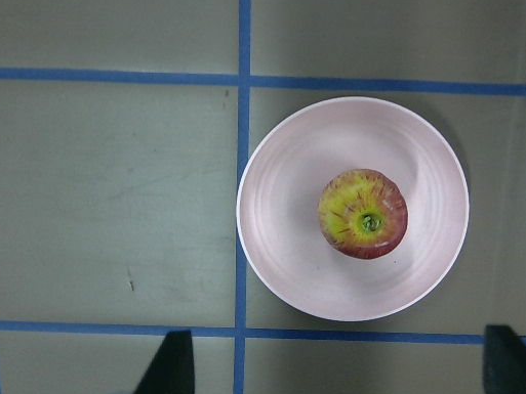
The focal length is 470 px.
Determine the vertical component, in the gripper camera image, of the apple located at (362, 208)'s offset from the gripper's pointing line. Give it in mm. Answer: up: 7
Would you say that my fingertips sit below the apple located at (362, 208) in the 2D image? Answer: yes
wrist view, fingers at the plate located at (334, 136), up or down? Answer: up
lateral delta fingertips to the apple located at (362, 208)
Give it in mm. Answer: right: 36
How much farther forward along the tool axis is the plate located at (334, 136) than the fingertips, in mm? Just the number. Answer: 263
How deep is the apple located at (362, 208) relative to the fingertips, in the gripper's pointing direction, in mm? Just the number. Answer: 202
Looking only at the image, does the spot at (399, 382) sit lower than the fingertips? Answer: yes
